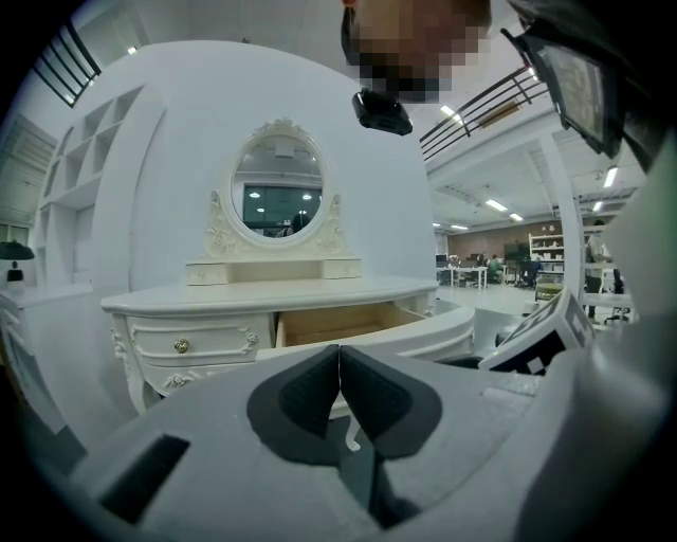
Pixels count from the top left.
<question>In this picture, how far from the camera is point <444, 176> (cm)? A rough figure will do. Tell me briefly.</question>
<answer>From the viewpoint of this photo, point <444, 176> is 267 centimeters away.</answer>
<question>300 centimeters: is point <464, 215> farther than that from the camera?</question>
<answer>Yes</answer>
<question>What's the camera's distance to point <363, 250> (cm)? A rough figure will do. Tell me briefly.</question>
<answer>Point <363, 250> is at a depth of 83 centimeters.</answer>
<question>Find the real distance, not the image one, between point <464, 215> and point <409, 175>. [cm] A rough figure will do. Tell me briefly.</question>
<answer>The distance from point <464, 215> to point <409, 175> is 501 centimeters.</answer>
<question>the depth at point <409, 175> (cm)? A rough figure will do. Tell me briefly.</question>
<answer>From the viewpoint of this photo, point <409, 175> is 97 centimeters away.</answer>
